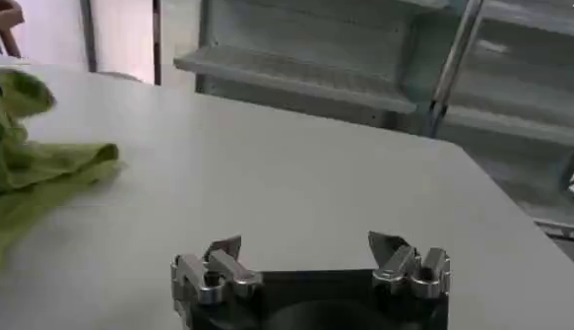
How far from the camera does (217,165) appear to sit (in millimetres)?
432

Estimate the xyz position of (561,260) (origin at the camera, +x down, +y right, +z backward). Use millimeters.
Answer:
(112, 324, -365)

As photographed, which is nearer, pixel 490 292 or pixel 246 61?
pixel 490 292

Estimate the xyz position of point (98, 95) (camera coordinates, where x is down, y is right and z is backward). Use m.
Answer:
(-0.122, -0.330, -0.586)

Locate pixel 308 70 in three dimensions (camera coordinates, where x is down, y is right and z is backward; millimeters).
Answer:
(-394, 92, -1372)

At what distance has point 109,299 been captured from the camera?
9.25 inches

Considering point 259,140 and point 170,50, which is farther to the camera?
point 170,50

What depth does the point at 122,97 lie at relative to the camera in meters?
0.601

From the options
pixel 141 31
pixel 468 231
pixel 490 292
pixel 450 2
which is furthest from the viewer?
pixel 141 31

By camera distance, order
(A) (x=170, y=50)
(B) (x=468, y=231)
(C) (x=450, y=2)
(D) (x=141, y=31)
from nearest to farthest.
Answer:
(B) (x=468, y=231)
(C) (x=450, y=2)
(A) (x=170, y=50)
(D) (x=141, y=31)

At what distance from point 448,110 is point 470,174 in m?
0.683

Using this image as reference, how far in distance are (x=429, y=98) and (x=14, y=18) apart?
1.732m

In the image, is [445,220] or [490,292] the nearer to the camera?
[490,292]

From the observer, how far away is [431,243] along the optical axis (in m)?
0.353

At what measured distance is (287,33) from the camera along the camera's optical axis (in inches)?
57.31

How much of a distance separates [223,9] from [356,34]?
591 millimetres

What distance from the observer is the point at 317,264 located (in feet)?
0.982

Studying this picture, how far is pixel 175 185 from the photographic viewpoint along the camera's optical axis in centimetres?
37.7

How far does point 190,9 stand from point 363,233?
145.2 cm

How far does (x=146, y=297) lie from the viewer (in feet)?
0.793

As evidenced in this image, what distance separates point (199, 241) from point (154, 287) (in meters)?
0.060

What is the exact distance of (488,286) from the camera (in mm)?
307

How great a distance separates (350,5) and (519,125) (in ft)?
2.714
